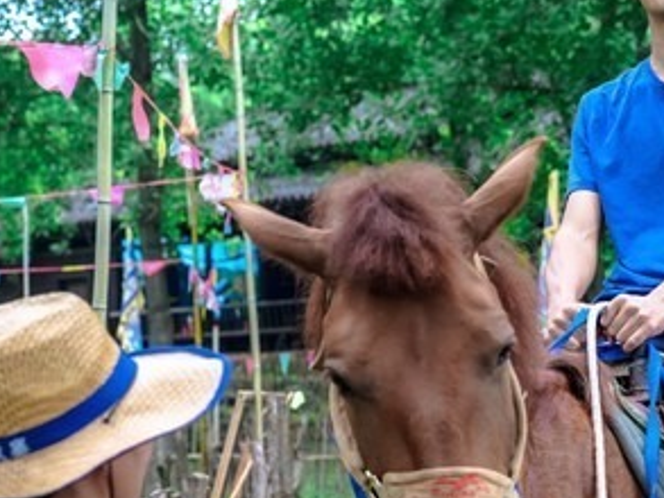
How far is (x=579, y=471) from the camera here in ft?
9.77

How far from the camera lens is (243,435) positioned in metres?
10.5

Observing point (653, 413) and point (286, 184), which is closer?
point (653, 413)

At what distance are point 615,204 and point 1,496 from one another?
215 cm

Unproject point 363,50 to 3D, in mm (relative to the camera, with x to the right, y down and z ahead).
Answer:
(352, -2157, 15607)

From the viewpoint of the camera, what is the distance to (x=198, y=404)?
200 centimetres

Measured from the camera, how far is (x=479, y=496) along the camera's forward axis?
243cm

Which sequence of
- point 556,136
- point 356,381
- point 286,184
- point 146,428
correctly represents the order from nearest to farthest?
point 146,428 → point 356,381 → point 556,136 → point 286,184

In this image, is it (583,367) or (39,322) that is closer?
(39,322)

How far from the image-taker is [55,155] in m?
20.9

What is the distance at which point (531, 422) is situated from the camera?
2.97 metres

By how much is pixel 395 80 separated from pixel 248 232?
13082 mm

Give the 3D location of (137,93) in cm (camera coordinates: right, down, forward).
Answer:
(-138, -110, 1037)

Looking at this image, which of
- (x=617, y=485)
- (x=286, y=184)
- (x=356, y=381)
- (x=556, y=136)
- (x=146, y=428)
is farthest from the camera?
(x=286, y=184)

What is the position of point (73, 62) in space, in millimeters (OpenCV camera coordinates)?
(-1482, -1077, 8447)

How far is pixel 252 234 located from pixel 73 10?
1690cm

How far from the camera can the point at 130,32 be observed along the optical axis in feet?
60.7

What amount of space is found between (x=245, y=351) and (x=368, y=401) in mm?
22260

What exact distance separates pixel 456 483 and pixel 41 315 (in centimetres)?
82

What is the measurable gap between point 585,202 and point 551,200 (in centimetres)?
933

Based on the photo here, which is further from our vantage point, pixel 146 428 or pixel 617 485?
pixel 617 485

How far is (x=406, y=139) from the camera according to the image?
50.4ft

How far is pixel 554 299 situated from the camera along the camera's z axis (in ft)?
11.7
